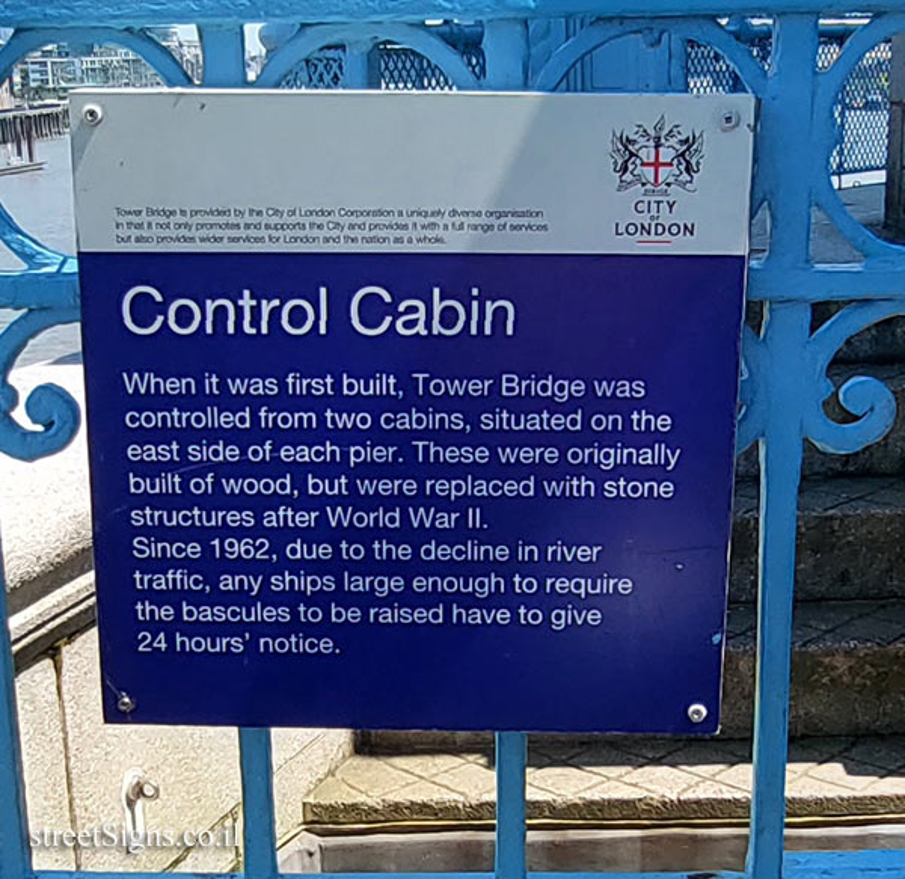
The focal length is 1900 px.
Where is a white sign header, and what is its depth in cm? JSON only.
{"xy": [427, 186], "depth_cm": 113.5}
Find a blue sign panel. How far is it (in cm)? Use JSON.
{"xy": [408, 468], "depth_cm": 117.9}
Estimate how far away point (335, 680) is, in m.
1.212
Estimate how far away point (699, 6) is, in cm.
113.6
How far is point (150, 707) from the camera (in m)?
1.218
